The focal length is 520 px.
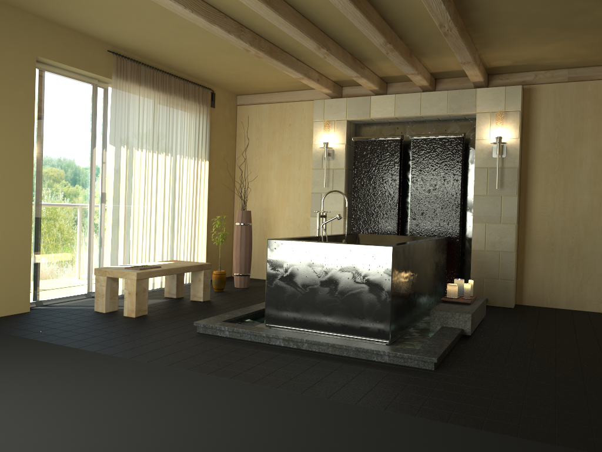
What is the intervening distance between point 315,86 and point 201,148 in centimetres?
171

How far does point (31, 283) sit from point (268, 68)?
345cm

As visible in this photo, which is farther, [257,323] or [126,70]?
[126,70]

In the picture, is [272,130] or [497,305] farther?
[272,130]

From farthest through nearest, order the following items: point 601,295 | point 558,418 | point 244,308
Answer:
1. point 601,295
2. point 244,308
3. point 558,418

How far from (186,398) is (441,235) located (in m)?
4.08

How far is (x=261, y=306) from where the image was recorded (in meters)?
4.92

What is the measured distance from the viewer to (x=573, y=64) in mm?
5614

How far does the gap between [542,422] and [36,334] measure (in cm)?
345

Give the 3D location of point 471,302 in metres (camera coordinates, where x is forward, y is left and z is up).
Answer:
(4.65, -1.52, -0.75)

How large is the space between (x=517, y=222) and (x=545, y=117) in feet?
4.08

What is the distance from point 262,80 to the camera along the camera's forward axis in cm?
676

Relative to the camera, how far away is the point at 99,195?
565cm

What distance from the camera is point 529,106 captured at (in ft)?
19.4

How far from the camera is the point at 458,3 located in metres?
4.10

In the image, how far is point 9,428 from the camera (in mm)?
2280

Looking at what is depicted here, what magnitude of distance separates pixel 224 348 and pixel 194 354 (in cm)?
25

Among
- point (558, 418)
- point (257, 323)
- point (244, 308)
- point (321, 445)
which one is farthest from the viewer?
point (244, 308)

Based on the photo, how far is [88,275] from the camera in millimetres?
5513

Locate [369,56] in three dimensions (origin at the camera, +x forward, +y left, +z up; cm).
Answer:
(555, -73, 172)

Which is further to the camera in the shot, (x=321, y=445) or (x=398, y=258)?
(x=398, y=258)

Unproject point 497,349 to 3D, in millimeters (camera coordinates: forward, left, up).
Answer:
(3891, -1468, -983)

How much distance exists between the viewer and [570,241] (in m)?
5.74
